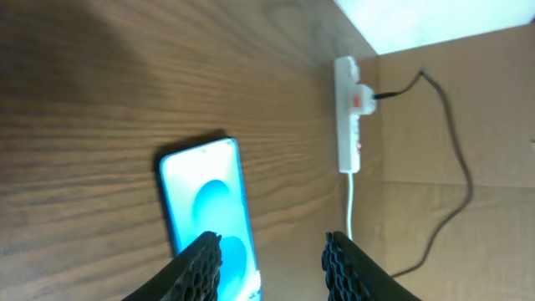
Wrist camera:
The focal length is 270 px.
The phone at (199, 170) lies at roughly 7.4 inches from the camera.
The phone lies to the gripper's left.
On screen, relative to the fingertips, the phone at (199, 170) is higher.
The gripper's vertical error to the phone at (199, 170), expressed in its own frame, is 0.9 inches down.
